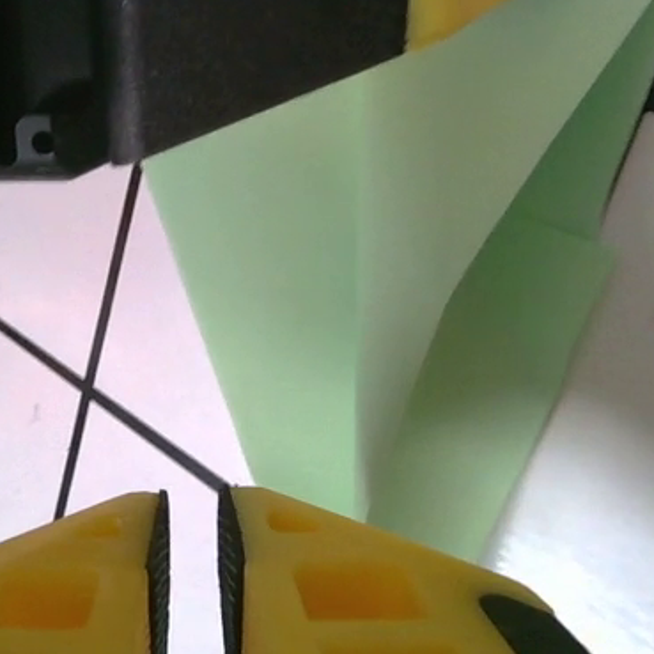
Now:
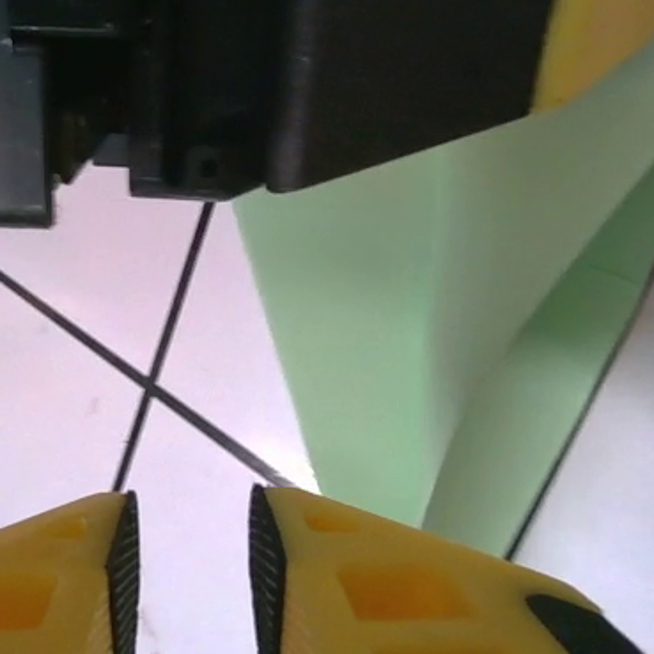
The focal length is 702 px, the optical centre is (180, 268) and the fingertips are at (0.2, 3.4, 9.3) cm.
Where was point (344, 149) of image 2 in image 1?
[188, 108]
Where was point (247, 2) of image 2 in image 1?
out of view
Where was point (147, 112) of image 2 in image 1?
out of view
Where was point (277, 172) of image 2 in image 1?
[116, 140]
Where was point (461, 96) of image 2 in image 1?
[319, 31]
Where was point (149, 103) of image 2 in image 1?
out of view
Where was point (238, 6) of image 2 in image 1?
out of view
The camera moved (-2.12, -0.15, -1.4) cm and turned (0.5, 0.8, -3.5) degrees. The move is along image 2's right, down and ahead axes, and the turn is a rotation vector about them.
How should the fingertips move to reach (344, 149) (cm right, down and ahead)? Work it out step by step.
Match in image 1: (188, 108)
Lens distortion: small
With the camera's turn undone = (188, 108) rotated by (-0.5, -0.8, 3.5) degrees = (188, 115)
Parallax in x = 188 - 344 = -156 px
Pixels from centre = 188 - 180 = 8 px
Depth = (focal length * move right - pixels from centre * move ahead) / parallax = (702 * (-2.12) - 8 * (-1.4)) / (-156) = (-1488.24 - (-11.2)) / (-156) = -1477.04 / (-156) = 9.5 cm
Right of the camera = (x - centre x) * depth / focal length = (344 - 180) * 9.5 / 702 = 2.2 cm
Down from the camera = (y - centre y) * depth / focal length = (149 - 268) * 9.5 / 702 = -1.6 cm
From the fingertips = (right, down, depth) - fingertips = (2.2, -1.6, 9.5) - (0.2, 3.4, 9.3) = (2.0, -5.0, 0.2) cm
Between the fingers? no
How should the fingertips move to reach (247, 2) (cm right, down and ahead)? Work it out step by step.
Match in image 1: out of view, so can't triangulate
Depth by eye ≈ 9.3 cm
Right of the camera = (x - centre x) * depth / focal length = (247 - 180) * 9.3 / 702 = 0.9 cm
Down from the camera = (y - centre y) * depth / focal length = (2 - 268) * 9.3 / 702 = -3.5 cm
From the fingertips = (right, down, depth) - fingertips = (0.9, -3.5, 9.3) - (0.2, 3.4, 9.3) = (0.7, -6.9, 0.0) cm
Between the fingers? no
